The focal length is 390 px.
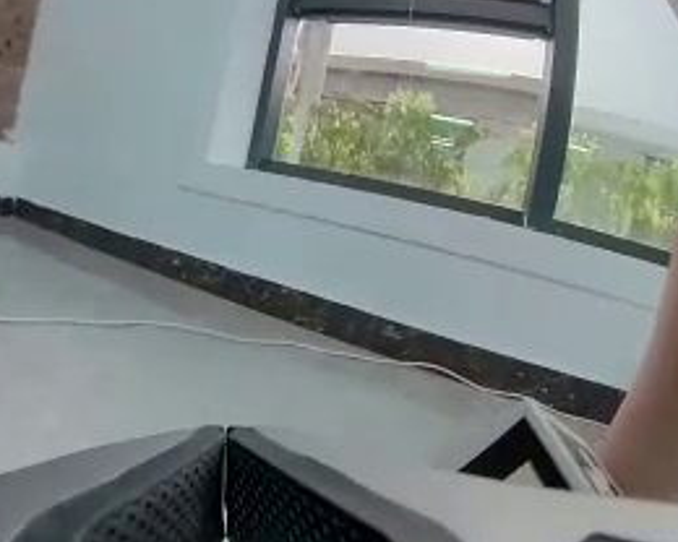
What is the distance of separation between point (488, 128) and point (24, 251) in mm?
1510

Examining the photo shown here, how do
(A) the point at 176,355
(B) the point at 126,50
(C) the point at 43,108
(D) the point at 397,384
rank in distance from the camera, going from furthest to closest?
1. (C) the point at 43,108
2. (B) the point at 126,50
3. (D) the point at 397,384
4. (A) the point at 176,355

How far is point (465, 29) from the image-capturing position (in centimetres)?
116.6

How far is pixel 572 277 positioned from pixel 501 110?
1.918ft

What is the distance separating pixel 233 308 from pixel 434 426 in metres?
0.585

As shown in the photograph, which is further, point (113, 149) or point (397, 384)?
point (113, 149)

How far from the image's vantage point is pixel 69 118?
1209 mm

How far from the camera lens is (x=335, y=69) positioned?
4.260ft

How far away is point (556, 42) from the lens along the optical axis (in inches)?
41.38

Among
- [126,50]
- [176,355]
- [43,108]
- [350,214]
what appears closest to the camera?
[176,355]

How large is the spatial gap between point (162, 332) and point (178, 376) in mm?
183

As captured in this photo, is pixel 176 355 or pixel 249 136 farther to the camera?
pixel 249 136

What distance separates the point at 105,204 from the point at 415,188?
1052 millimetres

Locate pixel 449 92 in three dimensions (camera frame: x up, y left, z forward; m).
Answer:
(0.560, -0.376, 1.217)

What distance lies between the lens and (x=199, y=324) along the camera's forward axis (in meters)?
0.860

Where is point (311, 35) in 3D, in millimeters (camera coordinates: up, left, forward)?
(860, 64, 1300)

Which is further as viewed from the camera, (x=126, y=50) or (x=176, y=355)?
(x=126, y=50)

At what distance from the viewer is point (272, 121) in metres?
1.319

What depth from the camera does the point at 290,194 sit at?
1016 mm

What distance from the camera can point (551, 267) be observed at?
89.3 cm

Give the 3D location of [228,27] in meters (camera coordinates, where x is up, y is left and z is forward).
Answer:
(0.725, 0.296, 0.998)

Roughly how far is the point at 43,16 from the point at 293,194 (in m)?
1.511

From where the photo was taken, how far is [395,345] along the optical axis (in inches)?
39.26
